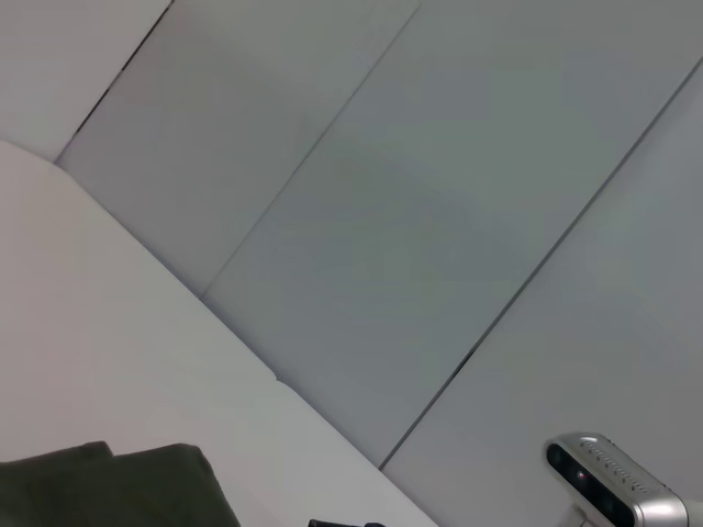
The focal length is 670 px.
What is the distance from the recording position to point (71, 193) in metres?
1.049

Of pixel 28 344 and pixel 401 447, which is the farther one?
pixel 401 447

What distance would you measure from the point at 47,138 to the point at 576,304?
0.858m

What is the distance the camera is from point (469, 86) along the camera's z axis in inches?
35.87

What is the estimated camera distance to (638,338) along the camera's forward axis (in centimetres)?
78.5

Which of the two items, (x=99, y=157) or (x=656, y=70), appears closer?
(x=656, y=70)

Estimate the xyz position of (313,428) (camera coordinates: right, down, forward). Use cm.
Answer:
(-3.7, 19.9, 82.9)

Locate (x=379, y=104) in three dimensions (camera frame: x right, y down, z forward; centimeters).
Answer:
(5.1, -23.2, 95.3)

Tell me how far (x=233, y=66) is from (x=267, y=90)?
7.7cm

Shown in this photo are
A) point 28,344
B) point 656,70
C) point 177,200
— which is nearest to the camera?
point 28,344

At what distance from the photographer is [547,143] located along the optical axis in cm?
86.1

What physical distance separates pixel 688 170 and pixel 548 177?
15.7 centimetres

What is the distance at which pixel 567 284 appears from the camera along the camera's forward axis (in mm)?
822

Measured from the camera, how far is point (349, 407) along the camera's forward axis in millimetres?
893

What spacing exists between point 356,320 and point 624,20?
1.689 feet

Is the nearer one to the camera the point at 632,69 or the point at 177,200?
the point at 632,69

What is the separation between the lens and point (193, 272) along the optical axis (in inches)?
40.17

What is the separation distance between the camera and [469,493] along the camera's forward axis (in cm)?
82.1

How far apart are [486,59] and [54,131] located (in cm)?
69.6

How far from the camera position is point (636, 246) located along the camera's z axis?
0.804 metres

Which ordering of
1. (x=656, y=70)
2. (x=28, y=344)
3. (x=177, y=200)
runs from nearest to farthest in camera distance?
1. (x=28, y=344)
2. (x=656, y=70)
3. (x=177, y=200)

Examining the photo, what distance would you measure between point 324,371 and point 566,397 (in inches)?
12.30

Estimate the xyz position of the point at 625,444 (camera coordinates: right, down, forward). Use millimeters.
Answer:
(321, 201, 771)
